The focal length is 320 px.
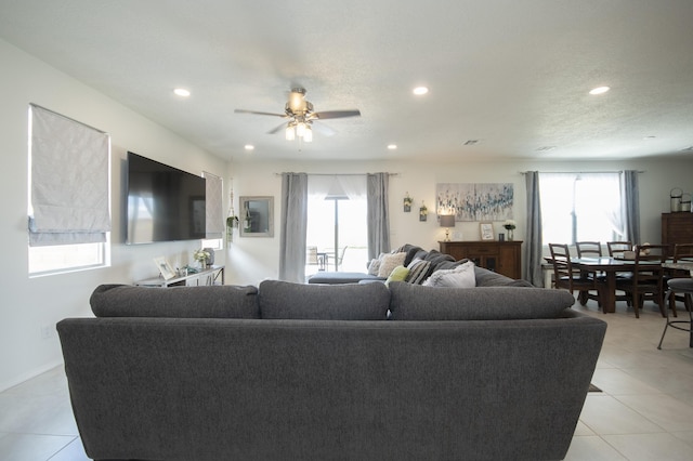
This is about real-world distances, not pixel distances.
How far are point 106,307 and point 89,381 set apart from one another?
1.06 feet

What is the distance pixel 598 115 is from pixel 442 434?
426 cm

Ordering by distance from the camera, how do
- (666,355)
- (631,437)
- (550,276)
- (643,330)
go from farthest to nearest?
(550,276) > (643,330) > (666,355) > (631,437)

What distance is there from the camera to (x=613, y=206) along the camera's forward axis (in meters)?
6.43

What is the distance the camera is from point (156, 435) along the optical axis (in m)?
1.47

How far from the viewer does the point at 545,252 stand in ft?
21.0

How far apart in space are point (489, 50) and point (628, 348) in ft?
10.1

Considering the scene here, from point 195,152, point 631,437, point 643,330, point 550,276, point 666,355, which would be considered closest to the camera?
point 631,437

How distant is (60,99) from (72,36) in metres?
0.77

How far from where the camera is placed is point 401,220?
6.42m

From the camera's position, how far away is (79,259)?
3.09m

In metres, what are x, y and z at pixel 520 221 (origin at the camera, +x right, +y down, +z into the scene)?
(3.55, -0.19, 6.47)

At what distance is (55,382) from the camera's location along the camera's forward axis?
245 centimetres

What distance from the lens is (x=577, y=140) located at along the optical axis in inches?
194

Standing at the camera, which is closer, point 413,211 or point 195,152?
point 195,152

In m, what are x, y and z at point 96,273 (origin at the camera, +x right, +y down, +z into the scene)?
(-2.50, 0.43, 3.18)

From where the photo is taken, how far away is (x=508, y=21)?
6.96ft

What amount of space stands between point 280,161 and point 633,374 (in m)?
5.85

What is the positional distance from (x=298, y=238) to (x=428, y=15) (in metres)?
4.73

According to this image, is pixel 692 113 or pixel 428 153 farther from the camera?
pixel 428 153

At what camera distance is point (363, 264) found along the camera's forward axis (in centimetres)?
648

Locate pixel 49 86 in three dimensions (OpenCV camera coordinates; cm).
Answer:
(-252, -123, 269)

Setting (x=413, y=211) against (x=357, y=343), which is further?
(x=413, y=211)
